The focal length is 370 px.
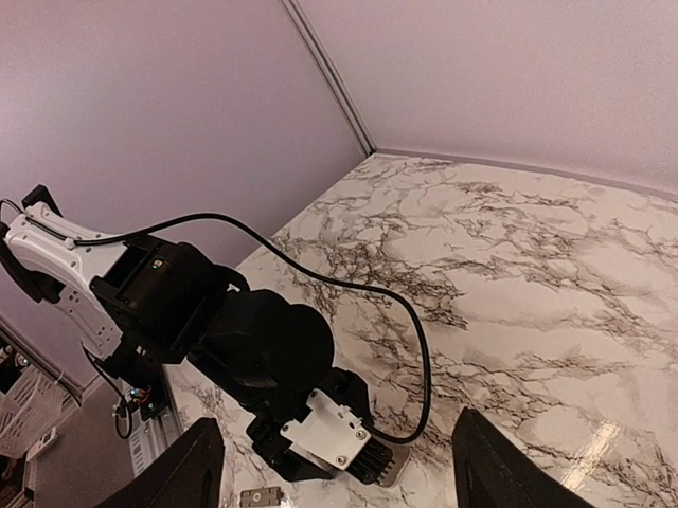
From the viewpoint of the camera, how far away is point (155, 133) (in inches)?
27.90

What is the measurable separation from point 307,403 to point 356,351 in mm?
194

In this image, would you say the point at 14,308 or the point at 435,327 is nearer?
the point at 435,327

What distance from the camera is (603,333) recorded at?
30.3 centimetres

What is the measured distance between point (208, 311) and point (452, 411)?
260 millimetres

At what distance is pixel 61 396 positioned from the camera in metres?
0.719

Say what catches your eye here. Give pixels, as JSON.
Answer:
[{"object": "black cable", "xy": [405, 303]}, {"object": "remote", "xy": [394, 463]}]

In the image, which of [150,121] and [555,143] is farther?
[150,121]

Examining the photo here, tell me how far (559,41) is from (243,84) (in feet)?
2.206

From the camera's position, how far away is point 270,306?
0.218 meters

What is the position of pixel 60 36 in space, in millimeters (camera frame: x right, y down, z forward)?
(-569, -453, 530)

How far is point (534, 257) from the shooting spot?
1.406 ft

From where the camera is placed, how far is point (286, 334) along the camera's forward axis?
218 millimetres

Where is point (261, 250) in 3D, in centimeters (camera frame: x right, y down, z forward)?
(-15.8, -0.2, 82.2)

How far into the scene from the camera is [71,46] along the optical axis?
550 mm

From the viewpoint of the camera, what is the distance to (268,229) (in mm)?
912

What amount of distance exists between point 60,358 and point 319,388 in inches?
30.44

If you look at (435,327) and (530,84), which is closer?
(435,327)
